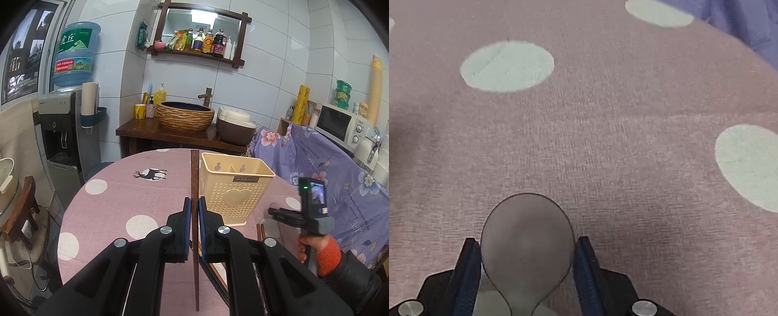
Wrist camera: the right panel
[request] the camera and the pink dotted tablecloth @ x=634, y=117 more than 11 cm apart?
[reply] Yes
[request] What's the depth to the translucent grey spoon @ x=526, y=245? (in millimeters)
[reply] 125 mm
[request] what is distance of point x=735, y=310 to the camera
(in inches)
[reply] 5.0 in
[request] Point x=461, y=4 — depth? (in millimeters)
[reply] 313 mm
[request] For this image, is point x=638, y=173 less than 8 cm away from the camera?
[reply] No
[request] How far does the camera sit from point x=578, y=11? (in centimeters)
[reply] 29.9 cm
